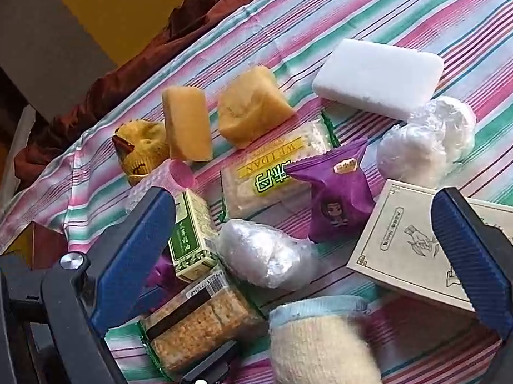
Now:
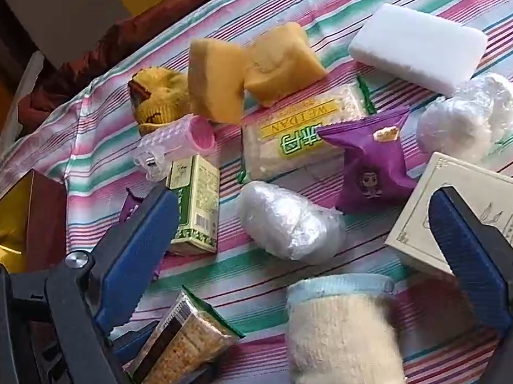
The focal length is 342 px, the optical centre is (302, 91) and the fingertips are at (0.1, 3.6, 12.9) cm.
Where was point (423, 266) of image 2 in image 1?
[389, 286]
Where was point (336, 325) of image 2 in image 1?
[311, 344]
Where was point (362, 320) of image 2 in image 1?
[335, 338]
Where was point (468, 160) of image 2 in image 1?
[423, 184]
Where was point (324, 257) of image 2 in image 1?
[300, 283]
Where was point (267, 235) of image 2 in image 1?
[246, 266]
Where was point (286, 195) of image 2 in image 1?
[261, 230]
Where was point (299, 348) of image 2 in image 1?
[281, 367]
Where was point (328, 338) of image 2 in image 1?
[305, 356]
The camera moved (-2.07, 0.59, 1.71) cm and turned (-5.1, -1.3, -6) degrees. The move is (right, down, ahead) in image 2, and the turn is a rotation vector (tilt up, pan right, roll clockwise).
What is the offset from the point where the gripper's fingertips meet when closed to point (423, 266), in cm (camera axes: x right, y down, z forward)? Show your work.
In image 1: (389, 286)
Lens distortion: too large to triangulate
Depth ≈ 14.2 cm
Right of the camera ≈ 5.8 cm
Down from the camera ≈ 8.5 cm
From the fingertips = (right, down, depth) − fingertips = (5.8, 8.5, 14.2) − (0.1, 3.6, 12.9) = (5.7, 4.9, 1.3) cm
Between the fingers? no
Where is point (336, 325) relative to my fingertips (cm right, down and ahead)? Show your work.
In image 1: (311, 344)
Lens distortion: too large to triangulate
Depth ≈ 13.3 cm
Right of the camera ≈ 1.6 cm
Down from the camera ≈ 11.0 cm
From the fingertips = (right, down, depth) − fingertips = (1.6, 11.0, 13.3) − (0.1, 3.6, 12.9) = (1.5, 7.4, 0.4) cm
Between the fingers? no
